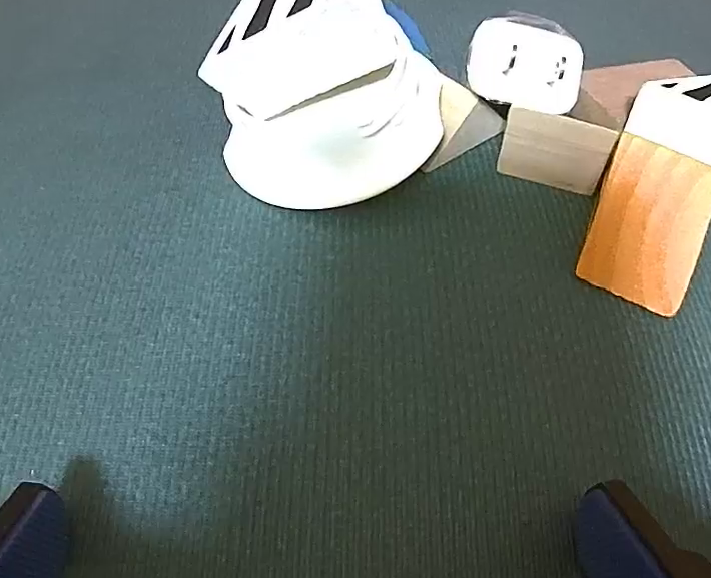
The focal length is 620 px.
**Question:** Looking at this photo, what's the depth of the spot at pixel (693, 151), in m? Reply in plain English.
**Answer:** The spot at pixel (693, 151) is at a depth of 0.166 metres.

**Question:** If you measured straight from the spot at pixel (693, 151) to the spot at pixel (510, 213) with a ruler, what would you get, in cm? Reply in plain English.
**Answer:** The spot at pixel (510, 213) lies at a distance from the spot at pixel (693, 151) of about 6.5 centimetres.

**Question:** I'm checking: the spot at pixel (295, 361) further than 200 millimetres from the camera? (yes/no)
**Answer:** No.

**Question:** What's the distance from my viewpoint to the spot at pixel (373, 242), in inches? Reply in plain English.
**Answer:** From where the picture was taken, the spot at pixel (373, 242) is about 6.1 inches away.

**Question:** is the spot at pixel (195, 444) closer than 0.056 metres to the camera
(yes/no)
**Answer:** No.

